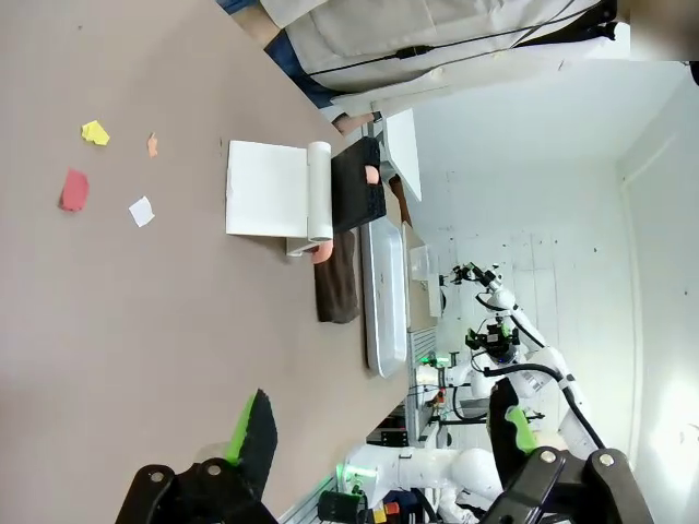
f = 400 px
Prompt: What's the depth to the roller located at (318, 192), in cm? No need to be exact. Leave out the unit.
Response: 41

Prompt: Compute the depth of the spot at (165, 213) in camera coordinates. Measure in cm. No need to be exact. Leave out the unit.
Response: 30

Prompt: How far from the scraps located at (75, 189) is the roller located at (318, 192), in cm? No need to be exact. Leave out the unit.
Response: 25

Prompt: is the camera less than 40 cm away from the spot at (63, 161)
Answer yes or no.
Response: Yes.

